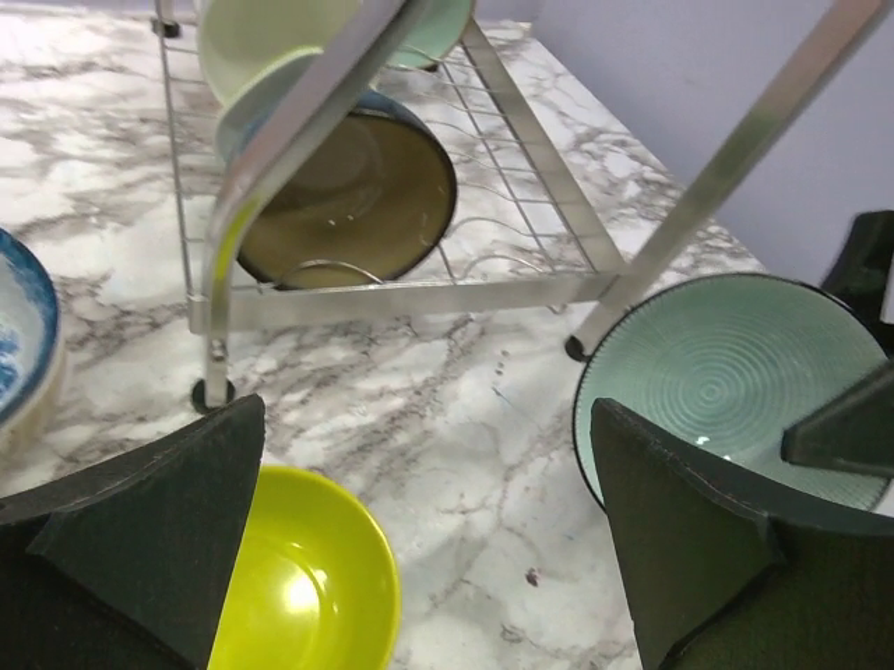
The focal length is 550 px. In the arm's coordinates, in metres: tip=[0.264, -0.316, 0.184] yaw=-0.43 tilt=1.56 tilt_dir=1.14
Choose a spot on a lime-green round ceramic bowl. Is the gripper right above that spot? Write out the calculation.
Lime-green round ceramic bowl: pixel (312, 603)
Where the gripper would land: (333, 571)
Gap right in the picture ≈ -0.006 m
Gap up in the picture ≈ -0.013 m
Picture right, in the arm's axes = (cos(yaw), sin(yaw)) = (cos(-0.43), sin(-0.43)) = (0.909, -0.417)
Picture up, in the arm's axes = (-sin(yaw), cos(yaw)) = (0.417, 0.909)
Move = gap right · picture right + gap up · picture up = -0.006 · (0.909, -0.417) + (-0.013) · (0.417, 0.909) = (-0.011, -0.009) m
Goal = tip + move = (0.264, -0.316) + (-0.011, -0.009) = (0.253, -0.325) m
Length of the move = √((-0.011)² + (-0.009)²) = 0.014 m
Lined up (within 0.02 m)? 0.014 < 0.02, so yes
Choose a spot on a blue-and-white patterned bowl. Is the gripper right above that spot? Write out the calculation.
Blue-and-white patterned bowl: pixel (32, 348)
Where the gripper would land: (333, 571)
Gap right in the picture ≈ -0.147 m
Gap up in the picture ≈ 0.067 m
Picture right, in the arm's axes = (cos(yaw), sin(yaw)) = (cos(-0.43), sin(-0.43)) = (0.909, -0.417)
Picture up, in the arm's axes = (-sin(yaw), cos(yaw)) = (0.417, 0.909)
Move = gap right · picture right + gap up · picture up = -0.147 · (0.909, -0.417) + 0.067 · (0.417, 0.909) = (-0.106, 0.122) m
Goal = tip + move = (0.264, -0.316) + (-0.106, 0.122) = (0.158, -0.194) m
Length of the move = √((-0.106)² + 0.122²) = 0.162 m
Lined up (within 0.02 m)? 0.162 ≥ 0.02, so no
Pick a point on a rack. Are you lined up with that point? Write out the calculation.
Rack: pixel (525, 243)
Where the gripper would land: (333, 571)
Gap right in the picture ≈ 0.131 m
Gap up in the picture ≈ 0.293 m
Picture right, in the arm's axes = (cos(yaw), sin(yaw)) = (cos(-0.43), sin(-0.43)) = (0.909, -0.417)
Picture up, in the arm's axes = (-sin(yaw), cos(yaw)) = (0.417, 0.909)
Move = gap right · picture right + gap up · picture up = 0.131 · (0.909, -0.417) + 0.293 · (0.417, 0.909) = (0.241, 0.212) m
Goal = tip + move = (0.264, -0.316) + (0.241, 0.212) = (0.505, -0.104) m
Length of the move = √(0.241² + 0.212²) = 0.321 m
Lined up (within 0.02 m)? 0.321 ≥ 0.02, so no
